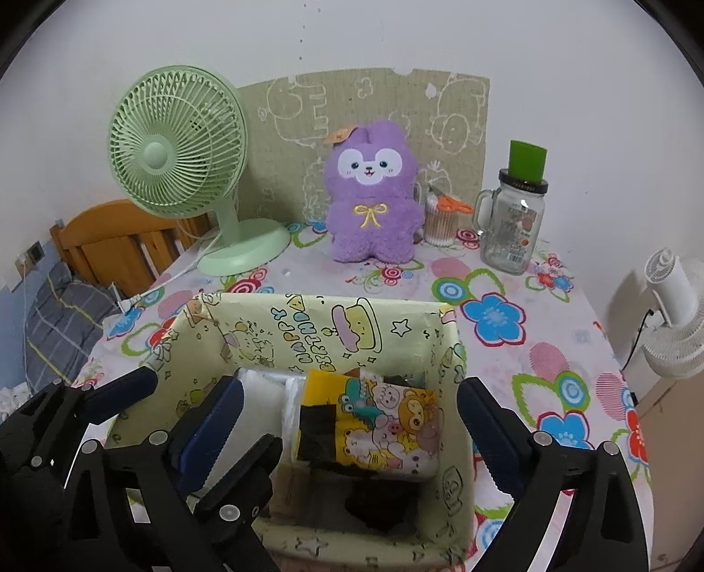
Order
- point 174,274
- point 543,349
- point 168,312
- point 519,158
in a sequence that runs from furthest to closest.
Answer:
point 174,274, point 168,312, point 519,158, point 543,349

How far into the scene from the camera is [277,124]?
1.371 ft

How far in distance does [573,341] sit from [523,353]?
0.279 feet

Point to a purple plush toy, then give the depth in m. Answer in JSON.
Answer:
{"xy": [375, 198], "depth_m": 0.355}

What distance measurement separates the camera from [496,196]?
0.327 meters

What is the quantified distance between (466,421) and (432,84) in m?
0.453

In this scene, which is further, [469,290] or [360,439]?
[469,290]

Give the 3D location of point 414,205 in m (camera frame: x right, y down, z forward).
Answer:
(0.087, -0.114, 0.374)

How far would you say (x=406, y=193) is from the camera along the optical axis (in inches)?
14.41

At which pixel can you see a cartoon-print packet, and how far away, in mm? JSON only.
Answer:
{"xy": [375, 426], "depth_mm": 125}

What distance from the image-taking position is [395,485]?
13.2 cm

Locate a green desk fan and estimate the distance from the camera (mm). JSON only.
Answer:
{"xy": [176, 142], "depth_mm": 236}

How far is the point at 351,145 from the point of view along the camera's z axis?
0.372 meters

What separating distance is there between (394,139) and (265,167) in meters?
0.247

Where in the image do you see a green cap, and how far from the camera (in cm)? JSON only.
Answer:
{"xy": [527, 162], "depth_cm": 27.3}

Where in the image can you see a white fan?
(674,310)

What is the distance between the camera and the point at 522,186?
28.4 cm

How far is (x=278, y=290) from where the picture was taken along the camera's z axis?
359 mm

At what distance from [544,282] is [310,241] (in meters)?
0.382

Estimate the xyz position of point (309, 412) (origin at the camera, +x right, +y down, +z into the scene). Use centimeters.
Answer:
(-2.0, 6.1, 12.3)

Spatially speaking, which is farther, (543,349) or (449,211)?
(449,211)

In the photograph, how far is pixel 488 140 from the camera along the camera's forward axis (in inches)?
14.67
